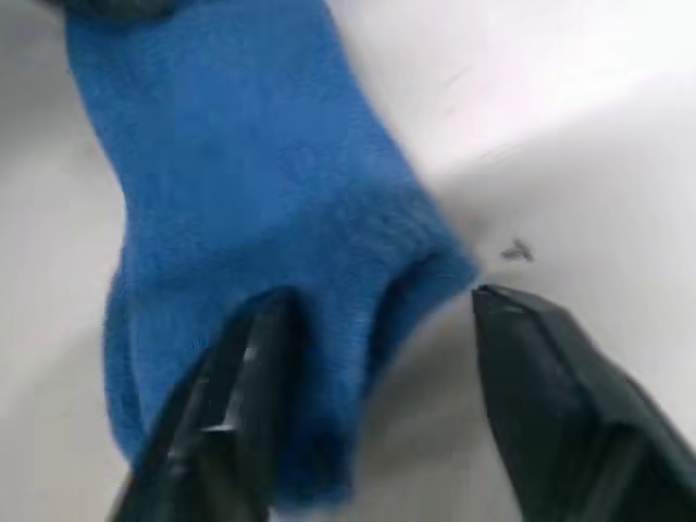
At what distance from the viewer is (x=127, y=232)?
112 mm

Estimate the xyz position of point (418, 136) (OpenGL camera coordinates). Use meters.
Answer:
(0.022, 0.037, -0.127)

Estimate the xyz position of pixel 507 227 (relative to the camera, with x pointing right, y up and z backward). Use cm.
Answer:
(4.4, 0.9, -11.4)

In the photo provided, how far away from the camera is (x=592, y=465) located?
62 millimetres

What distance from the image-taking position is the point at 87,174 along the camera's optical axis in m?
0.13

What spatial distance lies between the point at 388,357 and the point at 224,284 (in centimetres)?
4.1

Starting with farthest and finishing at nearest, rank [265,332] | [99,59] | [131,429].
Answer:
[99,59] → [131,429] → [265,332]

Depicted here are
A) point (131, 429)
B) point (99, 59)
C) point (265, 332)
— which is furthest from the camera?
point (99, 59)

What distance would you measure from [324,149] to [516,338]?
64mm

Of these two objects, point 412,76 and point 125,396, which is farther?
point 412,76

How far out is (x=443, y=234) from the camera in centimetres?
9.8

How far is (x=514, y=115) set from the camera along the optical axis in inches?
5.18

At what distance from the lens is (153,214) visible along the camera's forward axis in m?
0.11

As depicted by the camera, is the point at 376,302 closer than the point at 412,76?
Yes

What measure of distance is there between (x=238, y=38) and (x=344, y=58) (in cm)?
3.2

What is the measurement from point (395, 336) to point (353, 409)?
17 millimetres

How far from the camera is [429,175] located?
4.72 inches

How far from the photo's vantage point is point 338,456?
0.08m

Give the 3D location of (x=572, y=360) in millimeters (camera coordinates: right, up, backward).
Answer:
(35, -15, -65)

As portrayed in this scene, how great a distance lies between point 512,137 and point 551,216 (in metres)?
0.03

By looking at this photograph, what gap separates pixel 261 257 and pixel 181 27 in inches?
3.21

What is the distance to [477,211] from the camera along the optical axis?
11.6cm

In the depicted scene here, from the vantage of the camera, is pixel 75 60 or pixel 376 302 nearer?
pixel 376 302
